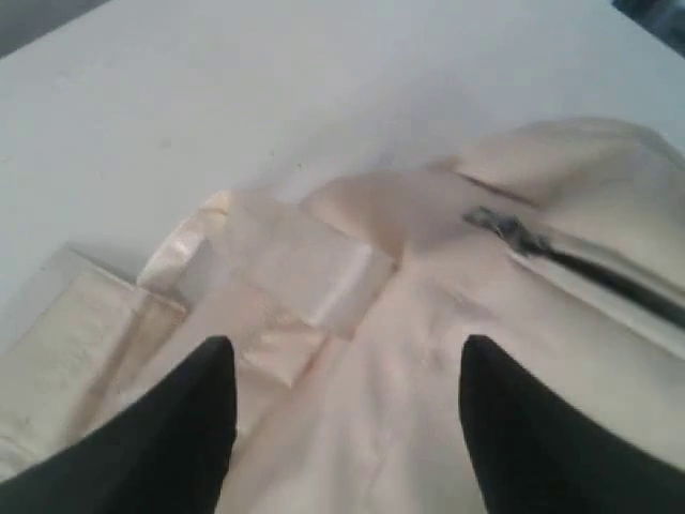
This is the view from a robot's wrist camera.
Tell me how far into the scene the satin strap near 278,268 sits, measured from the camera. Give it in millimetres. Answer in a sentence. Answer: The depth of the satin strap near 278,268 is 268 mm.
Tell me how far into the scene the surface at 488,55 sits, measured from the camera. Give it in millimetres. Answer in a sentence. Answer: The depth of the surface at 488,55 is 525 mm.
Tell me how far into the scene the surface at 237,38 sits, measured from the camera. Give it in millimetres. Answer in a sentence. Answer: The depth of the surface at 237,38 is 475 mm.
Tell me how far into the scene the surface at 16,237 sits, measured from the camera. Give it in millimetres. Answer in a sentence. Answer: The depth of the surface at 16,237 is 355 mm.
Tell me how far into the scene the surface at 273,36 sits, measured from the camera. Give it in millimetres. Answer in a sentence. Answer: The depth of the surface at 273,36 is 483 mm.
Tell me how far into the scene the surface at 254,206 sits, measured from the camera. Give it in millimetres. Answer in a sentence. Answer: The depth of the surface at 254,206 is 290 mm.
